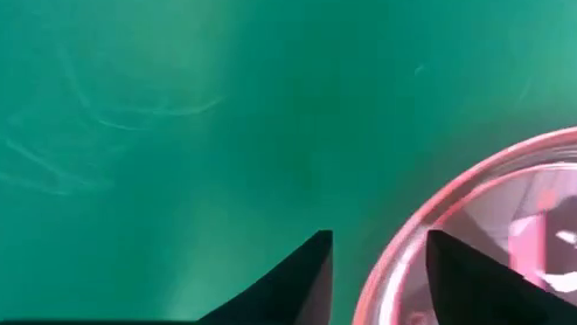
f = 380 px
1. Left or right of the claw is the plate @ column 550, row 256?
Right, no doubt.
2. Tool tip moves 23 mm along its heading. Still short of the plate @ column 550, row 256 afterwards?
yes
